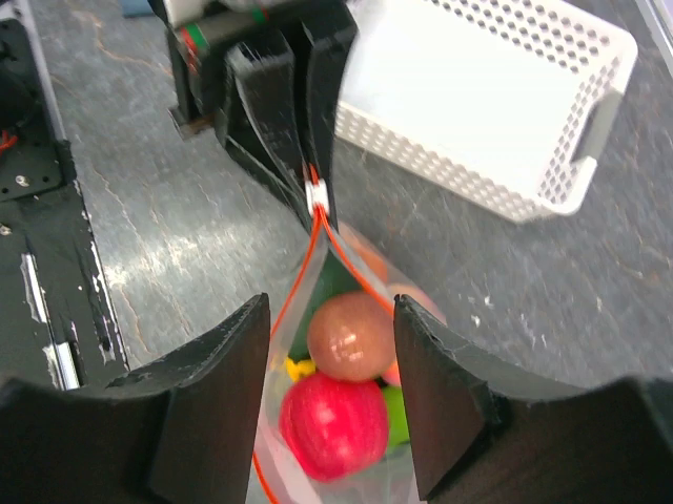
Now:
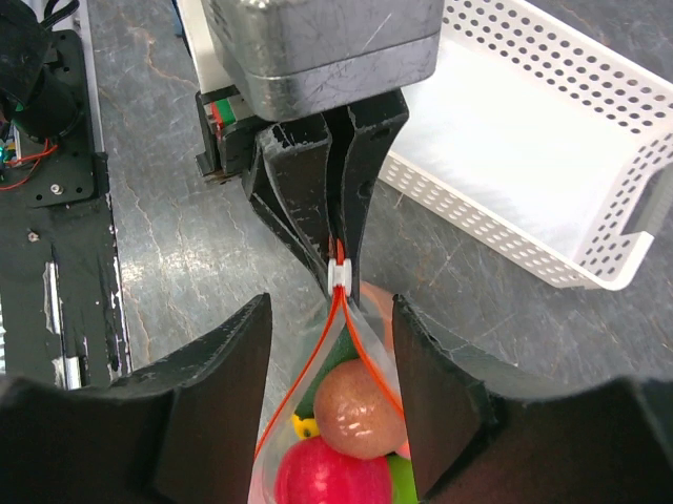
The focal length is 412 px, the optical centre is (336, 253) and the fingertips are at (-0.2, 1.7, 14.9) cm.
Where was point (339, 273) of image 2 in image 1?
[317, 194]
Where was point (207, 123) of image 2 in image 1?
[180, 53]
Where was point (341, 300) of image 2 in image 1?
[321, 222]
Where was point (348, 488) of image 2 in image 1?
[347, 412]
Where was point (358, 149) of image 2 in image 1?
[317, 67]
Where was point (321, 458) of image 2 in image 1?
[319, 388]
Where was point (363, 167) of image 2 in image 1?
[324, 88]
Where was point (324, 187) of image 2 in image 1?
[292, 110]
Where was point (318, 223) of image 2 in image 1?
[290, 148]
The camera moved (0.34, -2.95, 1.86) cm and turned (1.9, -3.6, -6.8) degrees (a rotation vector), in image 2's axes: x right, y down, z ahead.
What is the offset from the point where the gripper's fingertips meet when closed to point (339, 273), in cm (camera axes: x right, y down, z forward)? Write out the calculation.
In image 1: (317, 194)
Lens distortion: small
Corrected for the turn = (317, 194) rotated by (-1.9, 3.6, 6.8) degrees = (349, 208)
Shift in y = 208 - 273 = -65 px
Pixels from centre = 208 - 253 = -45 px
Depth = (focal length * move down - pixels from centre * move ahead) / shift = (412 * (-2.95) - (-45) * 1.86) / (-65) = (-1215.4 - (-83.7)) / (-65) = -1131.7 / (-65) = 17.4 cm
Right of the camera = (x - centre x) * depth / focal length = (339 - 336) * 17.4 / 412 = 0.1 cm
Down from the camera = (y - centre y) * depth / focal length = (273 - 253) * 17.4 / 412 = 0.8 cm
From the fingertips = (right, down, depth) - fingertips = (0.1, 0.8, 17.4) - (-0.2, 1.7, 14.9) = (0.3, -0.9, 2.5) cm
Between the fingers? no
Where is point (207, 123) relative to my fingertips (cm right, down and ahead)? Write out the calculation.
In image 1: (180, 53)
Lens distortion: small
Corrected for the turn = (180, 53) rotated by (-1.9, 3.6, 6.8) degrees = (234, 58)
Shift in y = 58 - 123 = -65 px
Pixels from centre = 58 - 253 = -195 px
Depth = (focal length * move down - pixels from centre * move ahead) / shift = (412 * (-2.95) - (-195) * 1.86) / (-65) = (-1215.4 - (-362.7)) / (-65) = -852.7 / (-65) = 13.1 cm
Right of the camera = (x - centre x) * depth / focal length = (207 - 336) * 13.1 / 412 = -4.1 cm
Down from the camera = (y - centre y) * depth / focal length = (123 - 253) * 13.1 / 412 = -4.1 cm
From the fingertips = (right, down, depth) - fingertips = (-4.1, -4.1, 13.1) - (-0.2, 1.7, 14.9) = (-3.9, -5.8, -1.8) cm
Between the fingers? no
